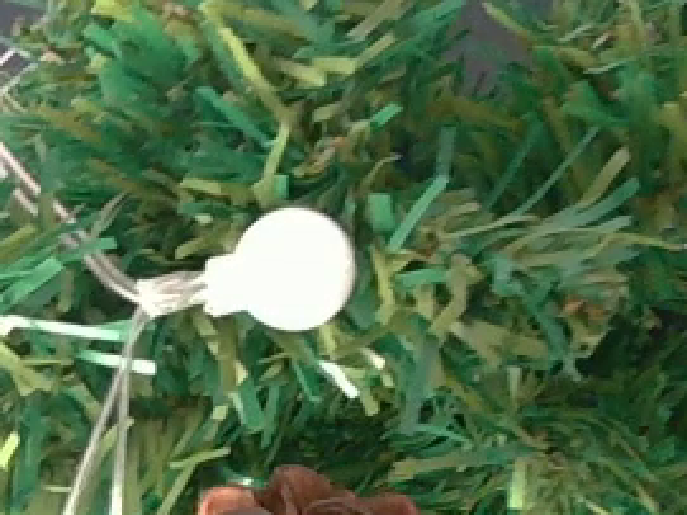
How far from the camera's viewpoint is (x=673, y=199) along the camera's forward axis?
13.8 centimetres

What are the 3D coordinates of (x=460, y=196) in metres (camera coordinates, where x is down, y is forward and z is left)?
(-0.008, 0.145, -0.016)

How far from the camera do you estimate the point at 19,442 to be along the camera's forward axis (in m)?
0.130

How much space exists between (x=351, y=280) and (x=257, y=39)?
34 millimetres

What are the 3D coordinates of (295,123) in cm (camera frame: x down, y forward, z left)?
(-1.8, 13.5, 0.7)

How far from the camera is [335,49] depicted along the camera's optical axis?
13.3cm

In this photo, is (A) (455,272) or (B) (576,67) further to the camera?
(B) (576,67)

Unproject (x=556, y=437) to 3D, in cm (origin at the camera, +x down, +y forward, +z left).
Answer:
(2.4, 13.7, -2.8)

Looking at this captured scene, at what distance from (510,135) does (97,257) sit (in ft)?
0.205

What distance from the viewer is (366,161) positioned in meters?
0.136

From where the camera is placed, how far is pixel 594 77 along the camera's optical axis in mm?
145

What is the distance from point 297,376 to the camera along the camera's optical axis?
15.1 cm

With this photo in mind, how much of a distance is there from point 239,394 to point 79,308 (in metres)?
0.027

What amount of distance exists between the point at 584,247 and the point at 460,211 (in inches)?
0.66

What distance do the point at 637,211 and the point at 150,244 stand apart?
2.58 inches

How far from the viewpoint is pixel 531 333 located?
131mm

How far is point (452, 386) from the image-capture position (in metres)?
0.137

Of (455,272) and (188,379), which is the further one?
(188,379)

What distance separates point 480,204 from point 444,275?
0.071 ft

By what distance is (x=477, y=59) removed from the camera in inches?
16.01
